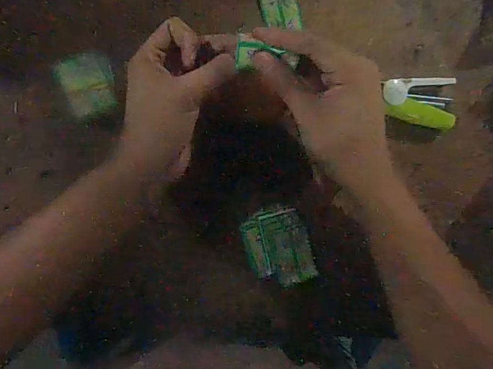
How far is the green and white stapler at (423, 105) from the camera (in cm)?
36.5
